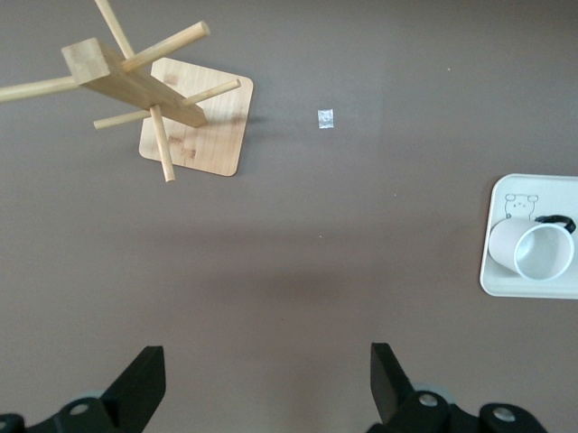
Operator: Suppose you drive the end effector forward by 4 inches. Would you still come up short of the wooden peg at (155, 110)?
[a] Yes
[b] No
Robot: a
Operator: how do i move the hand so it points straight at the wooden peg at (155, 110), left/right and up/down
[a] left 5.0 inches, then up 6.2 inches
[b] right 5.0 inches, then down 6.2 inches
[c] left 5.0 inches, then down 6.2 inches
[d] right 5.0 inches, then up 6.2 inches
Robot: a
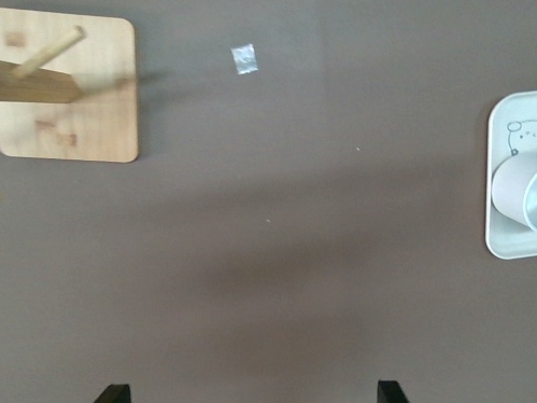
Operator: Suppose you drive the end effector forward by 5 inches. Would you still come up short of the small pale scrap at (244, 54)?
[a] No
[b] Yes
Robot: b
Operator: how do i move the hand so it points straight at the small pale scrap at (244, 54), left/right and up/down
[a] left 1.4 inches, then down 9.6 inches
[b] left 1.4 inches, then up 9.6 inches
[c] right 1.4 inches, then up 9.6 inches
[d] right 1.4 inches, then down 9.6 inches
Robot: b
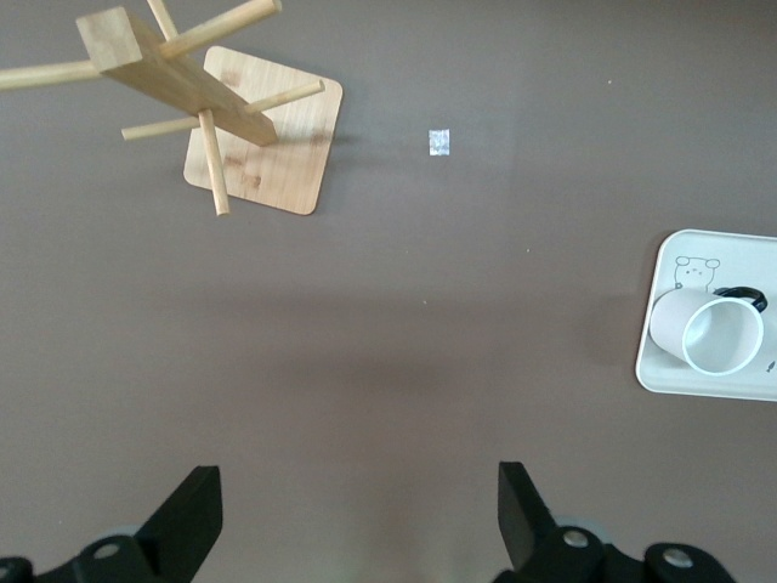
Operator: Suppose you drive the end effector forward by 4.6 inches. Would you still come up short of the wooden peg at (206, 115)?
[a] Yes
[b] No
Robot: a
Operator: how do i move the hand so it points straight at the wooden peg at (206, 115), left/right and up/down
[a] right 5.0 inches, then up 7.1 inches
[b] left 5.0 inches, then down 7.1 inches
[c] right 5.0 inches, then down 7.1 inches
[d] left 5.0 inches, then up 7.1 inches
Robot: d
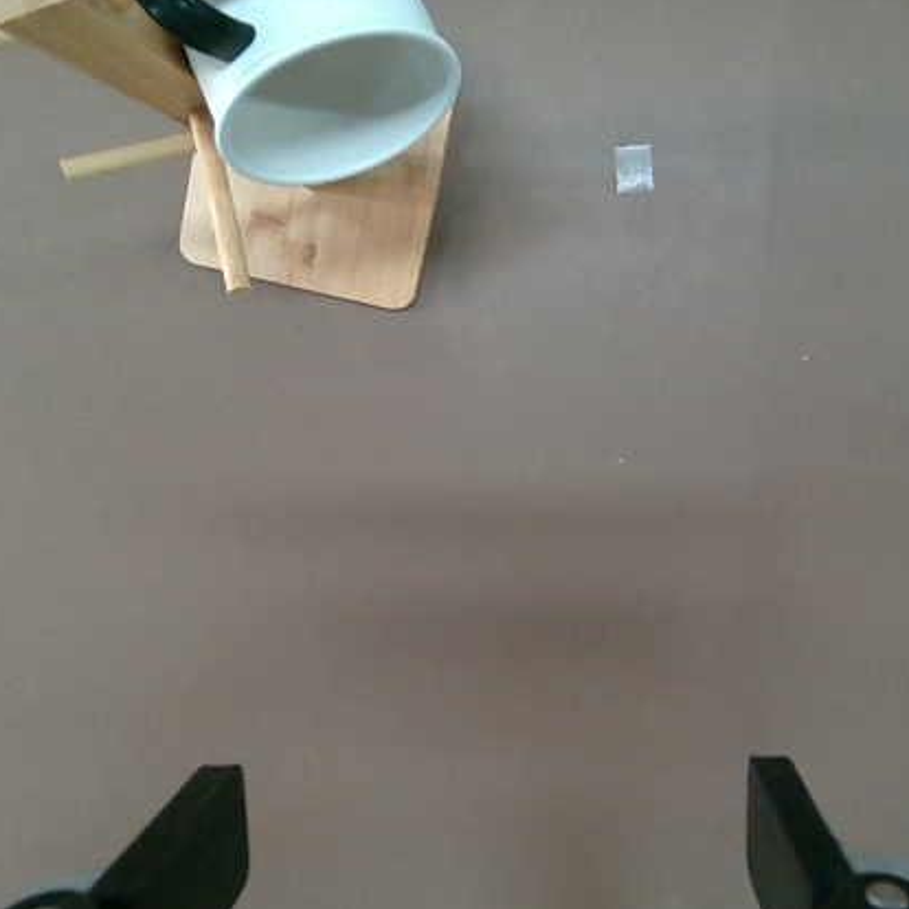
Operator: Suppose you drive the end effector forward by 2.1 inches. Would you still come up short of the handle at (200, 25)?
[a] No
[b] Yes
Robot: b
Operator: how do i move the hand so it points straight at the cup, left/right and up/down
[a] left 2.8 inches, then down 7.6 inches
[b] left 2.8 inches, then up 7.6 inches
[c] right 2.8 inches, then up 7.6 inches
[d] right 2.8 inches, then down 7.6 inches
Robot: b
